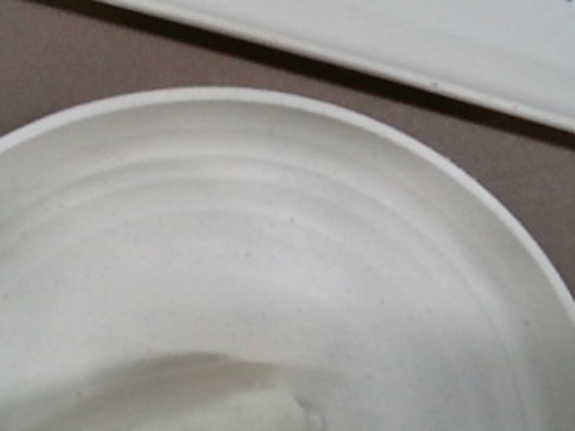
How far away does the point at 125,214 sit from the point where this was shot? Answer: It's about 17.5 centimetres away.
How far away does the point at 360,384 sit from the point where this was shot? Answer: It's about 18.9 centimetres away.
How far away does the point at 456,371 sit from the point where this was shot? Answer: It's about 18.9 centimetres away.
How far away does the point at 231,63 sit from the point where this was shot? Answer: It's about 18.5 centimetres away.
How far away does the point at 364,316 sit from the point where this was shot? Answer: It's about 18.8 centimetres away.
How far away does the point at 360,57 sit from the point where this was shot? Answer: It's about 18.7 centimetres away.
